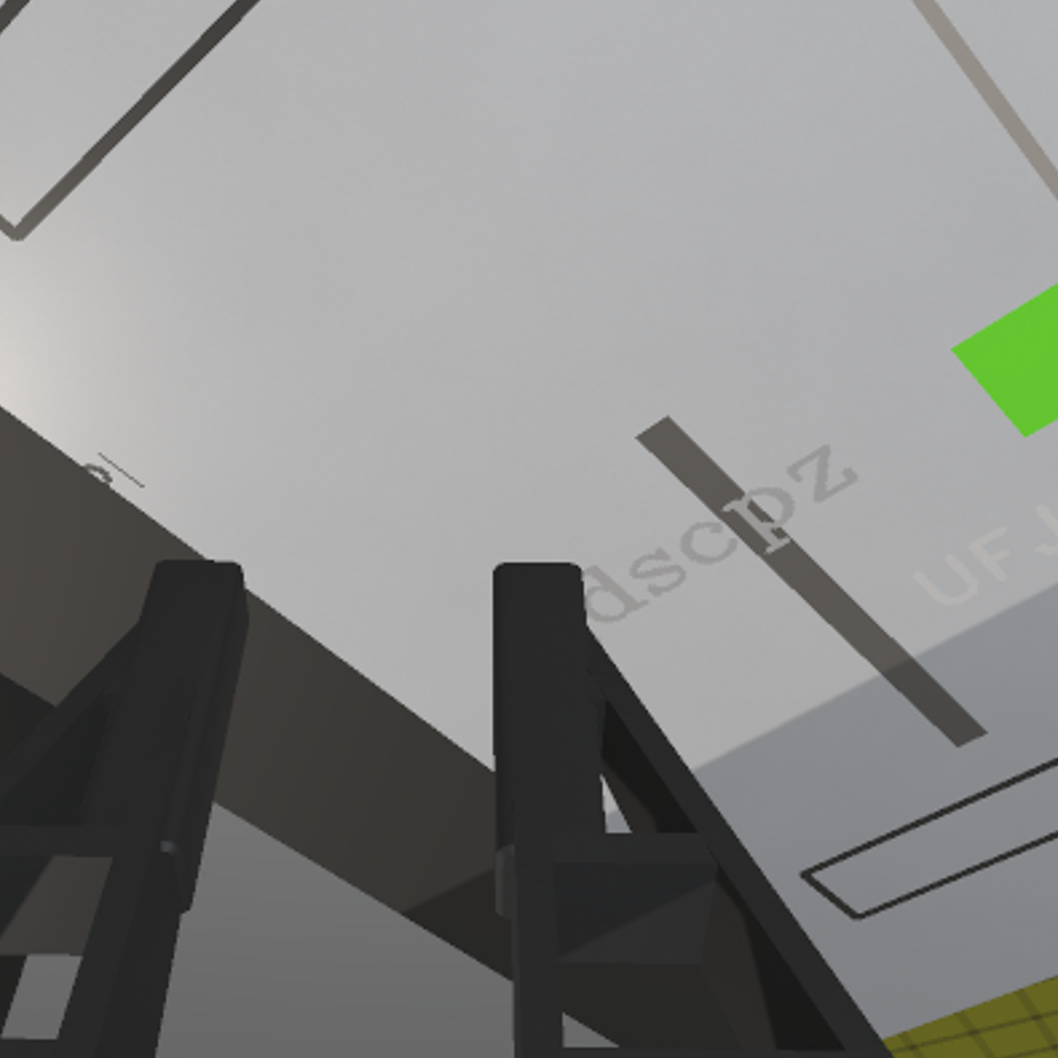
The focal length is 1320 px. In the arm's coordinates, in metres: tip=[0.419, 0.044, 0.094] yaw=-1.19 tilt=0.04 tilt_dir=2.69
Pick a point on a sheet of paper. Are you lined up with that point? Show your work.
Sheet of paper: pixel (601, 266)
Where the gripper would land: (411, 291)
Gap right in the picture ≈ 0.024 m
Gap up in the picture ≈ 0.004 m
Picture right, in the arm's axes = (cos(yaw), sin(yaw)) = (cos(-1.19), sin(-1.19)) = (0.372, -0.928)
Picture up, in the arm's axes = (-sin(yaw), cos(yaw)) = (0.928, 0.372)
Move = gap right · picture right + gap up · picture up = 0.024 · (0.372, -0.928) + 0.004 · (0.928, 0.372) = (0.013, -0.021) m
New position = tip + move = (0.419, 0.044) + (0.013, -0.021) = (0.432, 0.023) m
Distance to move = √(0.013² + (-0.021)²) = 0.025 m
Lined up (within 0.02 m)? 0.025 ≥ 0.02, so no
